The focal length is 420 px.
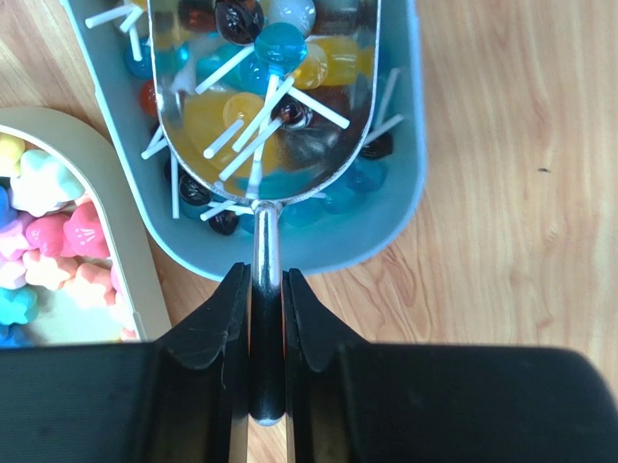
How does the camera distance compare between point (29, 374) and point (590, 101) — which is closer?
point (29, 374)

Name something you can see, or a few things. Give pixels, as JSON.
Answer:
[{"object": "metal scoop", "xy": [265, 87]}]

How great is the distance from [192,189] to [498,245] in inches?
5.99

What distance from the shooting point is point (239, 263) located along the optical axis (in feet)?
0.468

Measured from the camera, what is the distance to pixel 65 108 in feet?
0.548

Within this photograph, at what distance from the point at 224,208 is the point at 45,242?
78mm

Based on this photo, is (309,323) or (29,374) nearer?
(29,374)

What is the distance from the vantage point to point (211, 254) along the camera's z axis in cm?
17.2

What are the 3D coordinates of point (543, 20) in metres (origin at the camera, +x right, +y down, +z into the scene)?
(0.091, -0.082, 0.169)

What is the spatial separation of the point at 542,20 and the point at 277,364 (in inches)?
6.52

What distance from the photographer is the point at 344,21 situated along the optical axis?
0.137 meters

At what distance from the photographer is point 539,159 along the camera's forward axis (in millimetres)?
196

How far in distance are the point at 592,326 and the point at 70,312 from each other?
28.5cm

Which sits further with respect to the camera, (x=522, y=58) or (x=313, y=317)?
(x=522, y=58)

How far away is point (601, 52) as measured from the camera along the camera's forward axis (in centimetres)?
17.7

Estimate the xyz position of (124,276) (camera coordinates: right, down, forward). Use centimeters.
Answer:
(-7.2, 1.8, 15.6)

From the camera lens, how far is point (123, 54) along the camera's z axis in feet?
0.461

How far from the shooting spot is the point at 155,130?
157 millimetres
